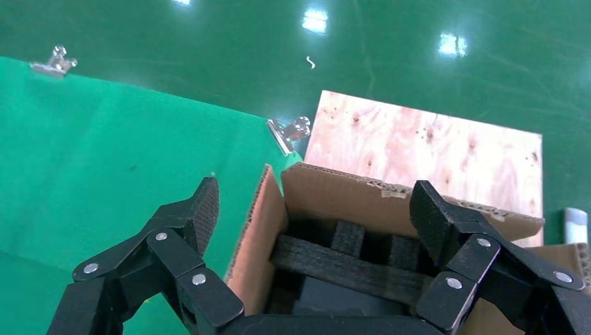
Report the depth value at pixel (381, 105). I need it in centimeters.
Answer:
Close to 53.5 centimeters.
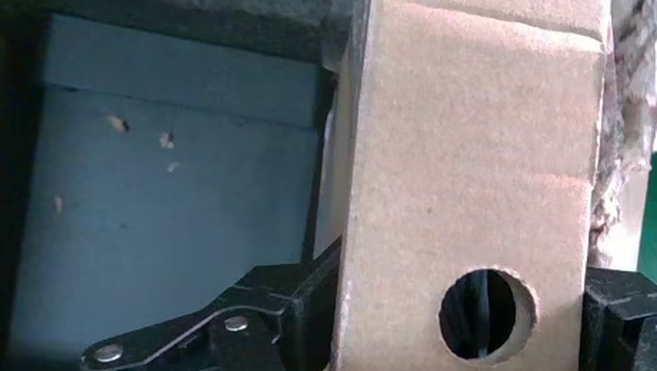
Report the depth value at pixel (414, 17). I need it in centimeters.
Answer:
Close to 12.6 centimeters.
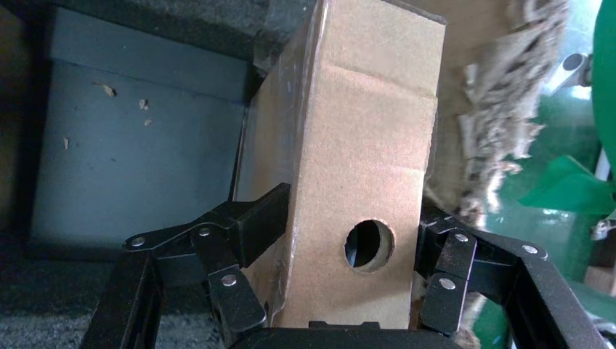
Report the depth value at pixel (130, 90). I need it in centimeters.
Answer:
Close to 28.1 centimeters.
